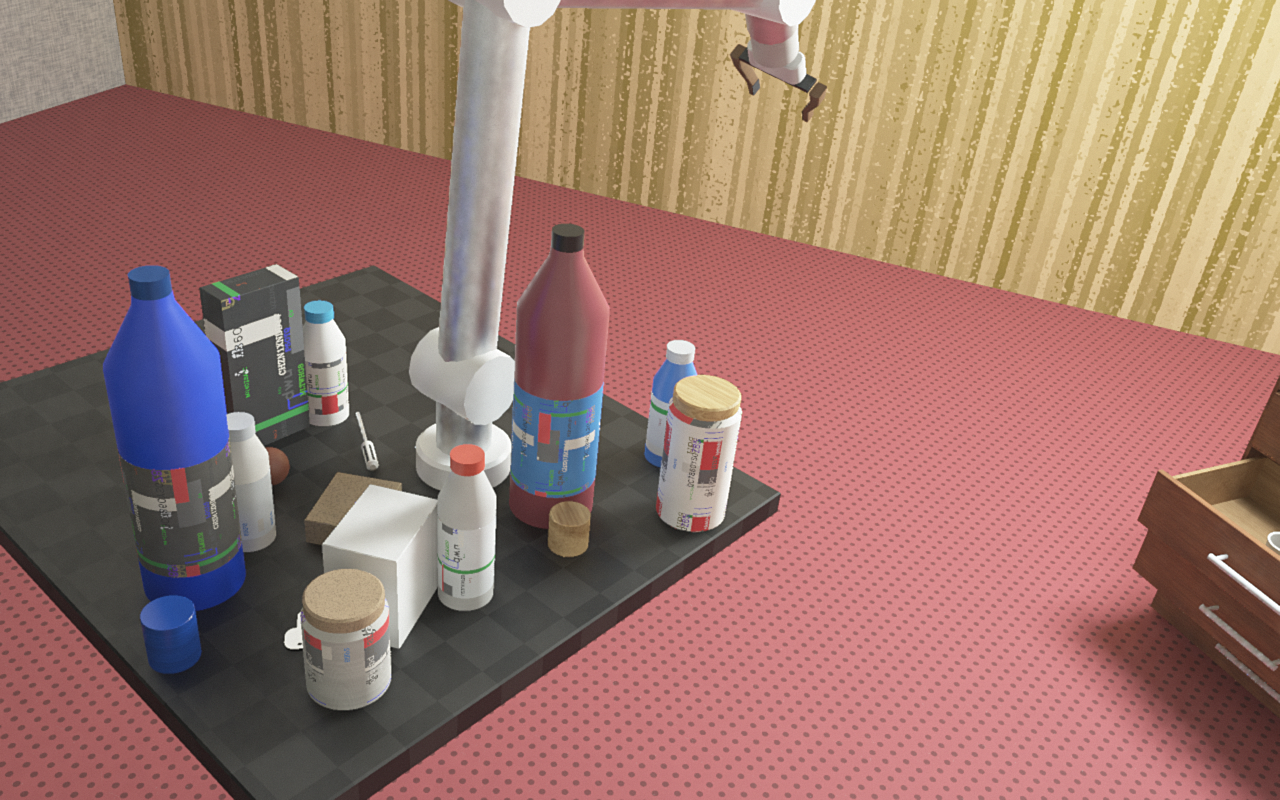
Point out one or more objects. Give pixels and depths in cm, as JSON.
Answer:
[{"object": "bottle", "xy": [557, 382], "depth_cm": 104.4}]

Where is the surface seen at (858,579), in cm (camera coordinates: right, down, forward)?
(46.1, 37.9, 234.2)

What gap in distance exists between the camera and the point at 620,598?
3.466ft

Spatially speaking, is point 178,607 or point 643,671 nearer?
point 178,607

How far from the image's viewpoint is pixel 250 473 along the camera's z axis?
1020mm

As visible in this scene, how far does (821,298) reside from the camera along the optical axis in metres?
3.491

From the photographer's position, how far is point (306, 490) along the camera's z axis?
1.152 m

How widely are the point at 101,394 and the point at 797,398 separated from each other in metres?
1.979

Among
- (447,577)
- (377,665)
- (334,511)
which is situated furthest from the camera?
(334,511)

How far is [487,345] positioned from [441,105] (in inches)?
127.52

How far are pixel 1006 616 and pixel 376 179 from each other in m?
2.705

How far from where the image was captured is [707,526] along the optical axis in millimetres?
1146

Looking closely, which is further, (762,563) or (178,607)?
(762,563)

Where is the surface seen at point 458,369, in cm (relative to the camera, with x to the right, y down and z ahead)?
(-18.1, -3.0, 110.5)

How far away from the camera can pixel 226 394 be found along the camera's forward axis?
115.7cm

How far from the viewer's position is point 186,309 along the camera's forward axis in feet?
10.023

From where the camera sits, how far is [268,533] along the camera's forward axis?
1.068 metres

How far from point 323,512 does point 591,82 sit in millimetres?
3041
